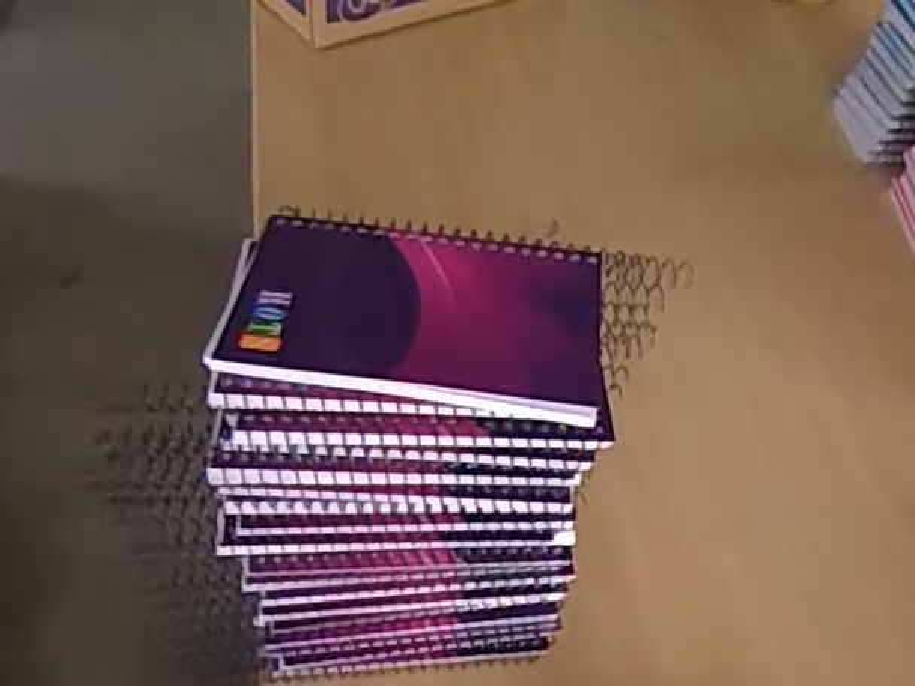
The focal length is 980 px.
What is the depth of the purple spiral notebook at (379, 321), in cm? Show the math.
Edge pixels: (231, 293), (600, 341)
Physical size ≈ 13.2 cm
Size in the image = √((600 − 231)² + (341 − 293)²) = 372 px
Depth = focal length × physical size / size in the image = 980 × 13.2 / 372 = 34.8 cm
